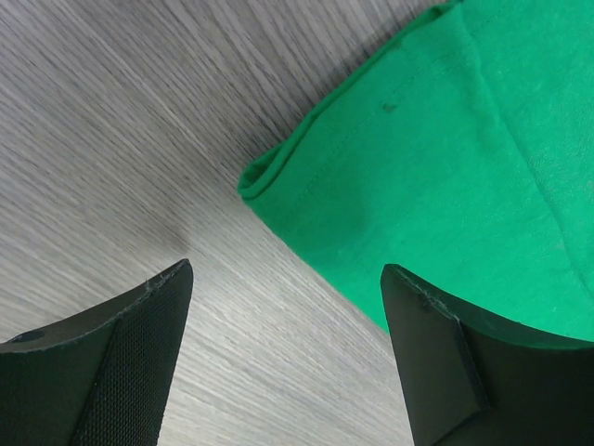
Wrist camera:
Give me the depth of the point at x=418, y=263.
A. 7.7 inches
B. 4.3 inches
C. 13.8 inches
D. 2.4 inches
A. 7.7 inches
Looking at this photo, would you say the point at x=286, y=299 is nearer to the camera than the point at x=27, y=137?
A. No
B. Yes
A. No
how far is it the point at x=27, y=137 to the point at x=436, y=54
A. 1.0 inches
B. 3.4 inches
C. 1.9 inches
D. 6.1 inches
D. 6.1 inches
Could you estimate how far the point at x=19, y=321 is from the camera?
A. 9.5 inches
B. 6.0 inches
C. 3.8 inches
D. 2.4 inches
B. 6.0 inches
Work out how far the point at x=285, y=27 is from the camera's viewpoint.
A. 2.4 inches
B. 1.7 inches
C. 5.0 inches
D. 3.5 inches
C. 5.0 inches
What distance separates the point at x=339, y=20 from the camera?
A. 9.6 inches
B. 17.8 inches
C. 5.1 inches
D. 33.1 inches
C. 5.1 inches
